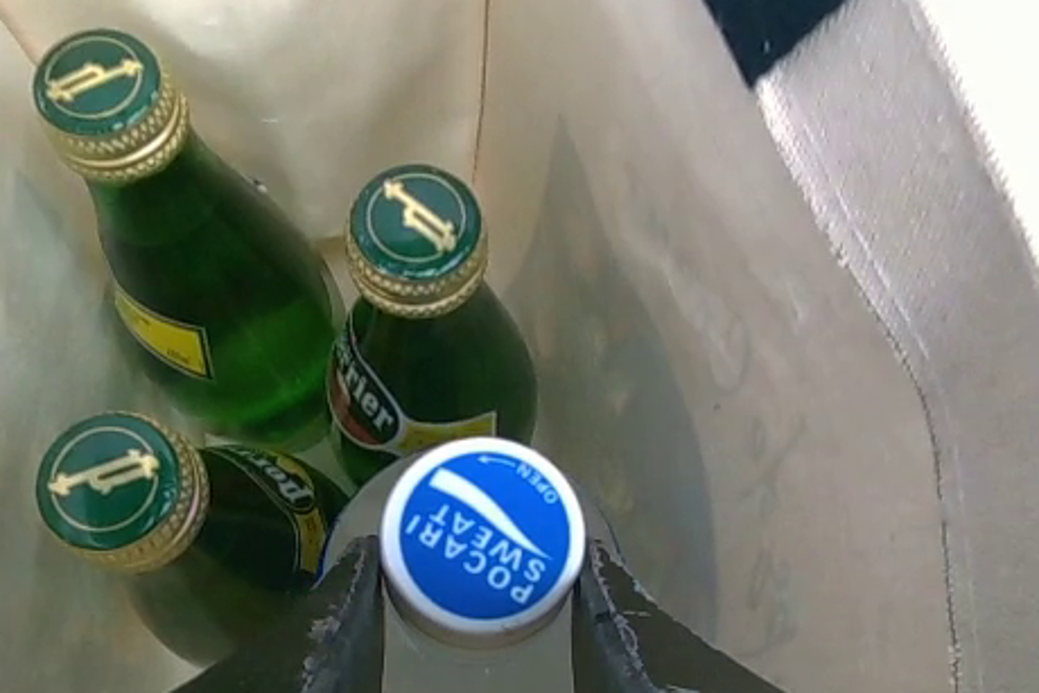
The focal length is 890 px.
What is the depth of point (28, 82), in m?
0.207
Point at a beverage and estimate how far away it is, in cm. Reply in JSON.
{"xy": [127, 499], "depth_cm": 15.2}
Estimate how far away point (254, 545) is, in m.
0.201
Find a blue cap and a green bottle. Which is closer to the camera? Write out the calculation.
Blue cap: at (482, 529), depth ≈ 12.9 cm
Green bottle: at (226, 301), depth ≈ 23.3 cm
Compare the depths: 12.9 < 23.3
Closer to the camera: blue cap
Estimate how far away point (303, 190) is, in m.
0.271
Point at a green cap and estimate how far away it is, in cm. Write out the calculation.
Position in the image: (418, 229)
Edges: (415, 165), (415, 317)
Span in the image = 317 - 165 = 152 px
Physical span ≈ 2.9 cm
Depth = focal length * physical span / span in the image = 890 * 2.9 / 152 = 17.0 cm
